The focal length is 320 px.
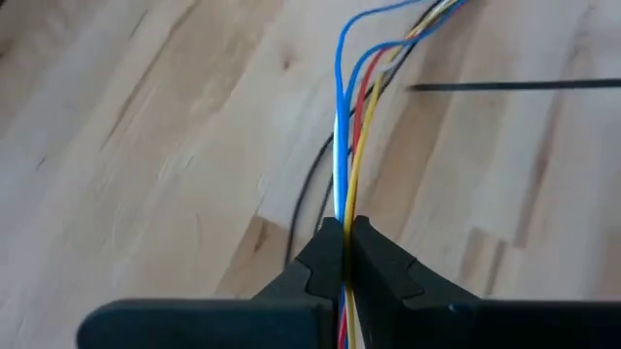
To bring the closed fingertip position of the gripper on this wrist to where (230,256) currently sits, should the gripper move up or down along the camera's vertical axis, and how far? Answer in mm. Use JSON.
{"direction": "down", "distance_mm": 24}

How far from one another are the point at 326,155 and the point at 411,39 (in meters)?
0.108

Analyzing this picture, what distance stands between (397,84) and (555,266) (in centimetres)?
16.8

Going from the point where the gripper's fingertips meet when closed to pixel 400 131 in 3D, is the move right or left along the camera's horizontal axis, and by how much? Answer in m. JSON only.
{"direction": "right", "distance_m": 0.047}

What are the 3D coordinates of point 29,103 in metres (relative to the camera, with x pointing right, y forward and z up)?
(-0.147, 0.161, 0.038)

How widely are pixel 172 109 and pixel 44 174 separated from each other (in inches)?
2.78

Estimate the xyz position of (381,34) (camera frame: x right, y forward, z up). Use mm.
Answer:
(48, 216, 98)

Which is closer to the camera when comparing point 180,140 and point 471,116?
point 180,140

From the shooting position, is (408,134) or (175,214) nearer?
(175,214)

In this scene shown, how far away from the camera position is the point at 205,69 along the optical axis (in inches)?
7.27

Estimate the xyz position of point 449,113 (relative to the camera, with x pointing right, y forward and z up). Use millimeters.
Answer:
(95, 217, 44)

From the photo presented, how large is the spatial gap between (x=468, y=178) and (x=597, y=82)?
15.5 centimetres

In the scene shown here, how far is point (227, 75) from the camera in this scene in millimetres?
187

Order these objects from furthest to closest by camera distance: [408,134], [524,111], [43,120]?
[524,111] > [408,134] > [43,120]

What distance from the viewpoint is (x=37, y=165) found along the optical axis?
0.158 metres

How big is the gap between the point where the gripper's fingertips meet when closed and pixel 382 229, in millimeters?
91

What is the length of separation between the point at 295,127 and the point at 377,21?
3.89 inches

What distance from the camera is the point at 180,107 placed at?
17.8cm

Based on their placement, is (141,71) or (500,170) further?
(500,170)

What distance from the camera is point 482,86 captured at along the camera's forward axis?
228 millimetres

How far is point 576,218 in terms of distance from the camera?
228 millimetres

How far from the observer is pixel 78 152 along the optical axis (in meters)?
0.163

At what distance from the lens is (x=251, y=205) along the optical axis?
7.02 inches

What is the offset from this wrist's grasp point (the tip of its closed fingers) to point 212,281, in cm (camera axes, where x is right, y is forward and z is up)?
(-6.4, 5.8, -3.7)

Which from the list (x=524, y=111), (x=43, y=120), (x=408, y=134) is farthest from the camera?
(x=524, y=111)

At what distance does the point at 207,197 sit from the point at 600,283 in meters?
0.277

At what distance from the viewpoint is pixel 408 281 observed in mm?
63
